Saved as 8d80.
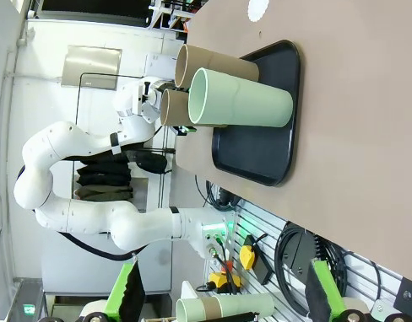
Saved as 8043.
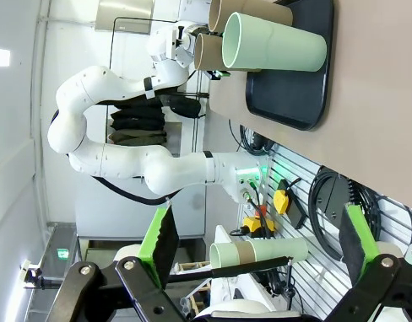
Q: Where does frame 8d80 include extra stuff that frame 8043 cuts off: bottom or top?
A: Top.
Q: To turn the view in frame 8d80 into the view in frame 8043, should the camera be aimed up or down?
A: Down.
